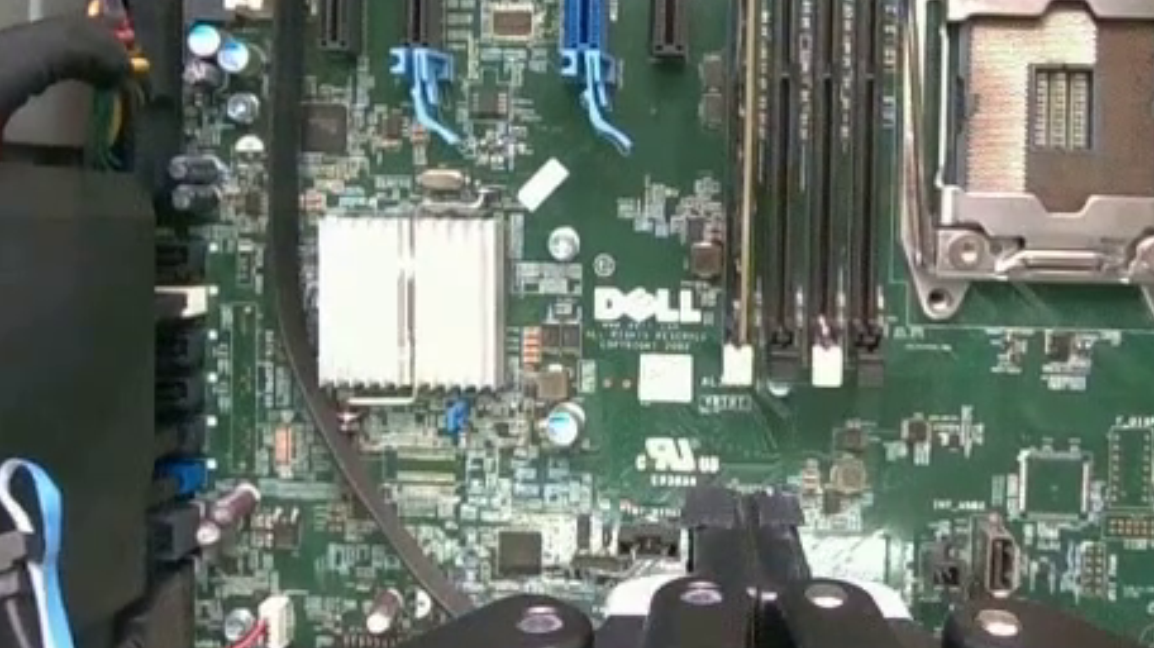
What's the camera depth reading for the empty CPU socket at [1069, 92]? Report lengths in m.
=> Along the camera's viewing axis, the empty CPU socket at [1069, 92] is 0.243m out.
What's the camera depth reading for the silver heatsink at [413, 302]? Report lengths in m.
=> Along the camera's viewing axis, the silver heatsink at [413, 302] is 0.245m out.
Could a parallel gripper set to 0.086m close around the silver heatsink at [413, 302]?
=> yes
